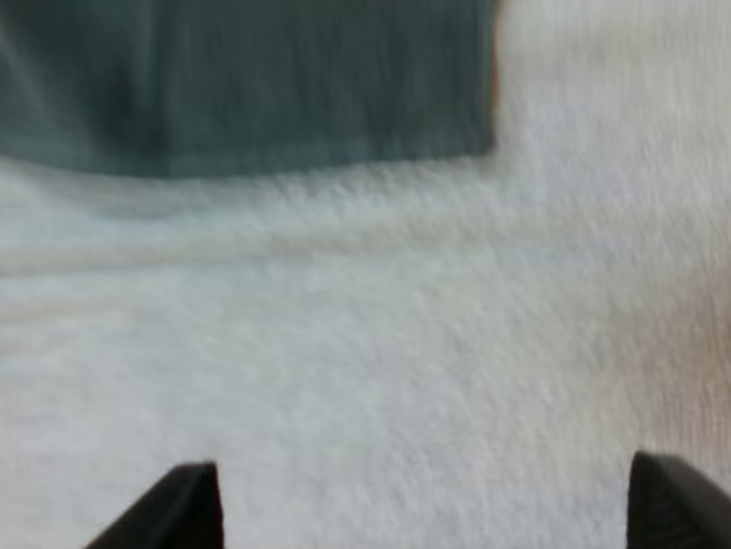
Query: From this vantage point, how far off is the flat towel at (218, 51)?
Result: 36.2 centimeters.
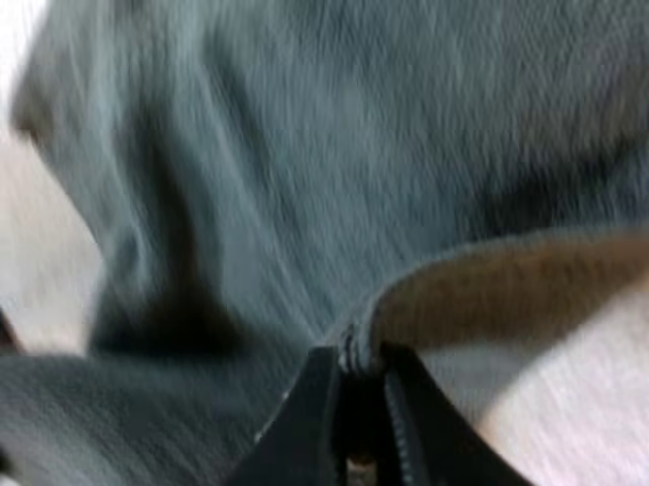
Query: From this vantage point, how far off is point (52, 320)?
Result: 39.0 centimeters.
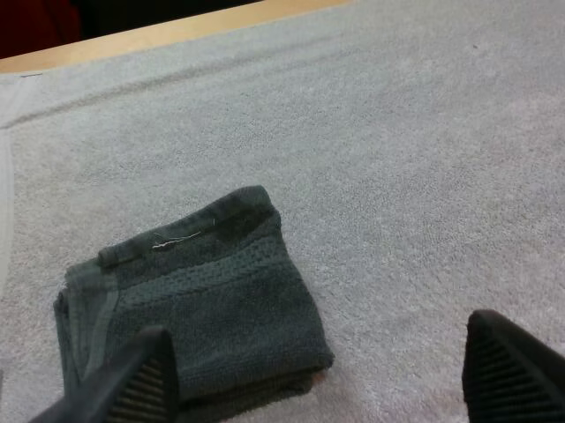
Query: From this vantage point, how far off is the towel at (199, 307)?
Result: 32.8 centimeters.
